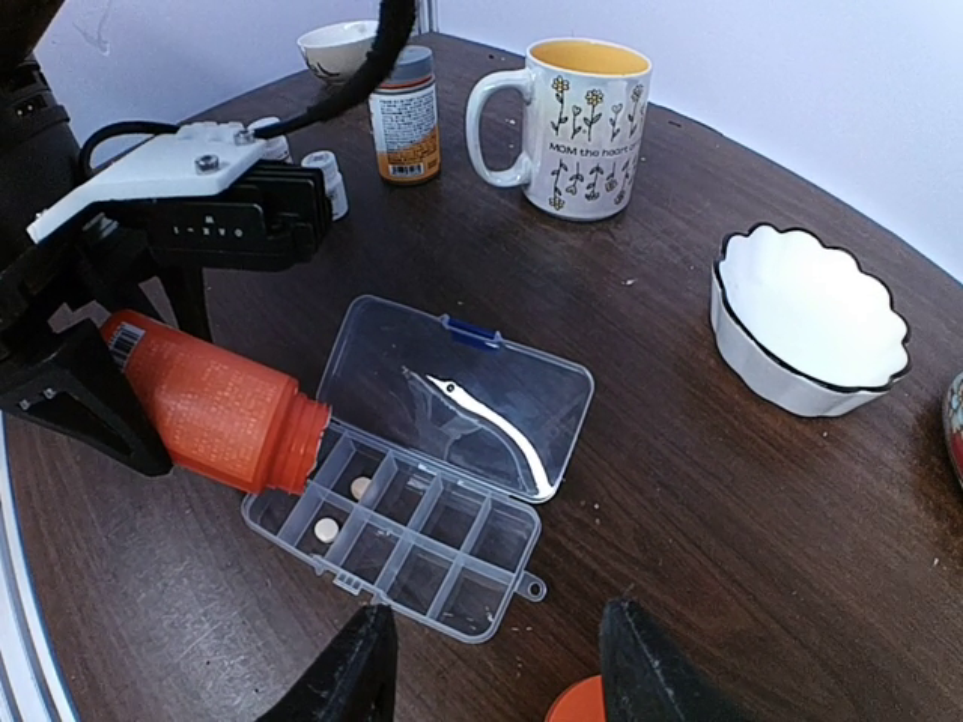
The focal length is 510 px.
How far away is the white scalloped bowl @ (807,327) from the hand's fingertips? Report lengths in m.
About 0.301 m from the white scalloped bowl @ (807,327).
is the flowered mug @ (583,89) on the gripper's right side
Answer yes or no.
Yes.
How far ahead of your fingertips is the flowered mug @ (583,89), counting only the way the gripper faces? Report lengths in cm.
The flowered mug @ (583,89): 26.4 cm.
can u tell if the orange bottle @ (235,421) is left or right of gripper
That's left.
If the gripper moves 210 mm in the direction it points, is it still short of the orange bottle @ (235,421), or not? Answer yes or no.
No.
